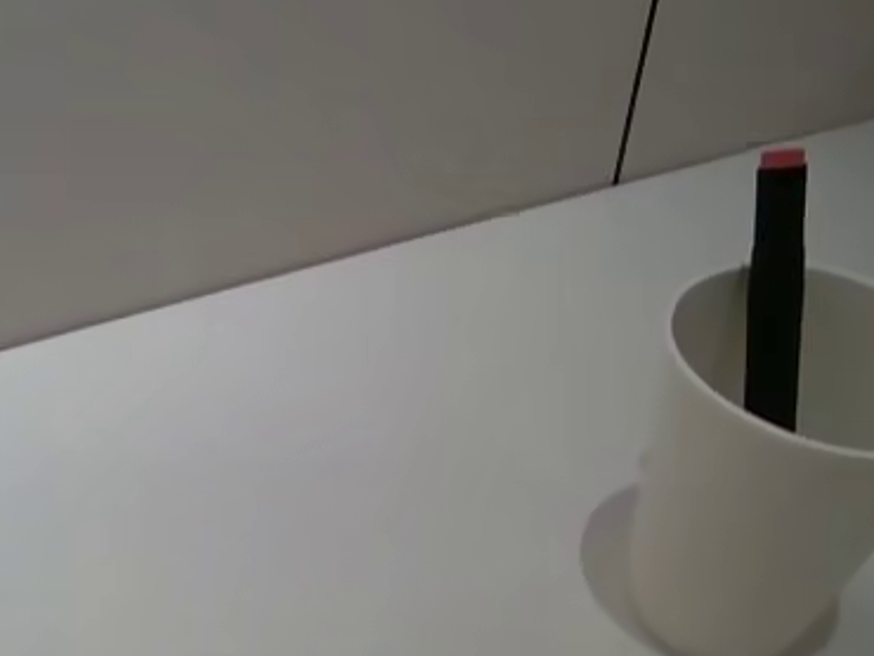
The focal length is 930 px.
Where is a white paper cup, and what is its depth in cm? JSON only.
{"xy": [759, 517], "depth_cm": 25.2}
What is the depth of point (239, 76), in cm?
39.9
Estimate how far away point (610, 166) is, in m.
0.538
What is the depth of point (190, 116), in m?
0.401
